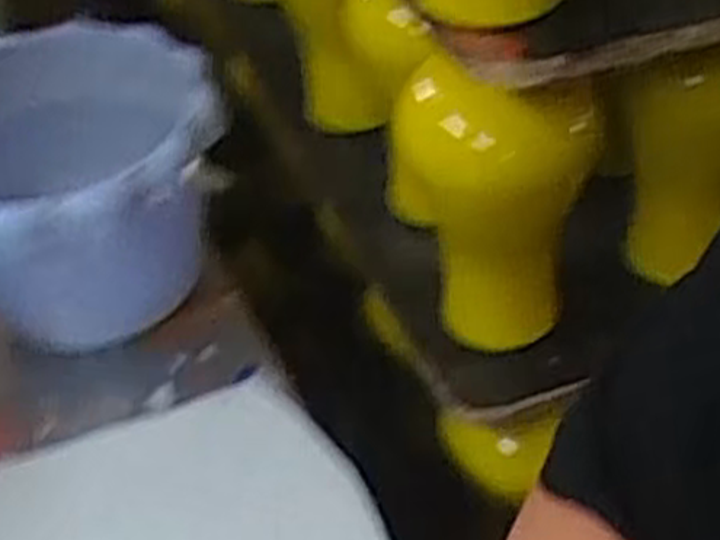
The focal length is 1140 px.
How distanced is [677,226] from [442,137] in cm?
17.4

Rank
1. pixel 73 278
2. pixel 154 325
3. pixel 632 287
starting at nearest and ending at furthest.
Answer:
pixel 73 278
pixel 154 325
pixel 632 287

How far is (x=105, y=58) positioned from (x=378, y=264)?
0.26 m

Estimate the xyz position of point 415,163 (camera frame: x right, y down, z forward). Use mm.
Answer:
(28, -54, 578)

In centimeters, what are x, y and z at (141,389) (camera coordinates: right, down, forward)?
(-10.7, 5.9, 57.9)

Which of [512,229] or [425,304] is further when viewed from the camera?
[425,304]

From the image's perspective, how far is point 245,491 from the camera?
0.51m

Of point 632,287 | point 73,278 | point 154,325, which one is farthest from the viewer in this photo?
point 632,287

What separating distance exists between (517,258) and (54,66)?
0.854 feet

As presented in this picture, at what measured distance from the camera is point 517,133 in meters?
0.54

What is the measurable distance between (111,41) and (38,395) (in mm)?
178

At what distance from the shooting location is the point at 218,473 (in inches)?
20.31

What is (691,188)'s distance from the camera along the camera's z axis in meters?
0.63

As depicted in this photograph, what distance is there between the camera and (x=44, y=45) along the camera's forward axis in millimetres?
589

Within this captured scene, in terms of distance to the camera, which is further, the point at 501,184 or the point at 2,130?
the point at 2,130

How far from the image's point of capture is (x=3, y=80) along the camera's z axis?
1.980ft

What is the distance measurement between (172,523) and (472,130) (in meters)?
0.23

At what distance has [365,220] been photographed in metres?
0.76

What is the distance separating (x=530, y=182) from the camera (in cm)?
57.4

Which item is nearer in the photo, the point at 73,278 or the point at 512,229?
the point at 73,278

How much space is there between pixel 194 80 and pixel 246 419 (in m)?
0.16

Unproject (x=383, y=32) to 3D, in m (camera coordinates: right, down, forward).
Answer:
(0.013, -0.134, 0.644)

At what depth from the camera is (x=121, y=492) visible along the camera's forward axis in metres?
0.51
